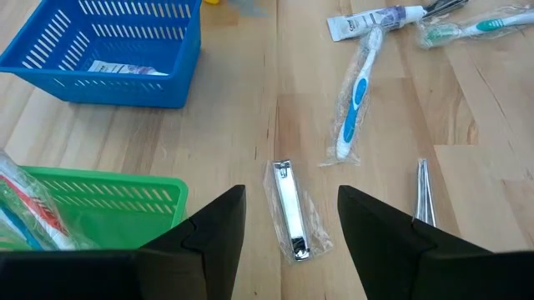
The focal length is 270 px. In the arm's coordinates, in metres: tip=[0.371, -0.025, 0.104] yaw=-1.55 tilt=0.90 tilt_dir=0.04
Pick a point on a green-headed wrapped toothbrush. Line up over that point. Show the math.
Green-headed wrapped toothbrush: pixel (473, 28)
Spot straight below the gripper: (287, 253)
Offset right in the image ≈ 0.213 m
Offset up in the image ≈ 0.232 m
Image right, in the arm's axes = (cos(yaw), sin(yaw)) = (cos(-1.55), sin(-1.55)) = (0.021, -1.000)
Image up, in the arm's axes = (-sin(yaw), cos(yaw)) = (1.000, 0.021)
Move = offset right × image right + offset up × image up = 0.213 × (0.021, -1.000) + 0.232 × (1.000, 0.021) = (0.236, -0.208) m
Target = tip + move = (0.371, -0.025) + (0.236, -0.208) = (0.607, -0.233) m
Distance to move = √(0.236² + (-0.208)²) = 0.315 m
Lined up to begin with (within 0.02 m)? 0.315 ≥ 0.02, so no
